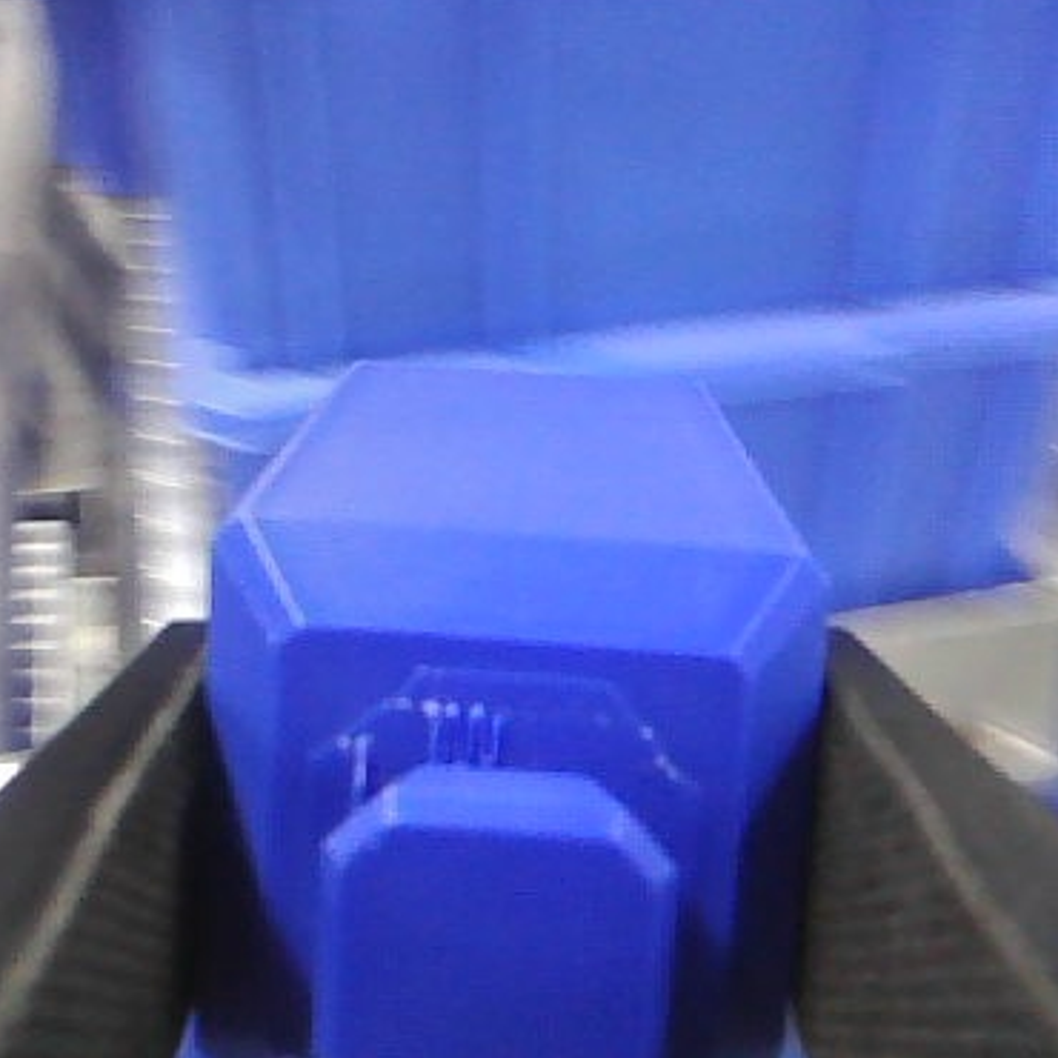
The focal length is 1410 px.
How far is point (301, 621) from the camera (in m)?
0.093
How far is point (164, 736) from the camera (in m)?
0.096
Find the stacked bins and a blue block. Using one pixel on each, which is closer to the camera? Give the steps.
Stacked bins: at (687, 107), depth ≈ 44.7 cm
Blue block: at (510, 553), depth ≈ 10.1 cm
Comparison: 10.1 < 44.7
Closer to the camera: blue block
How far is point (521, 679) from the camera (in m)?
0.093
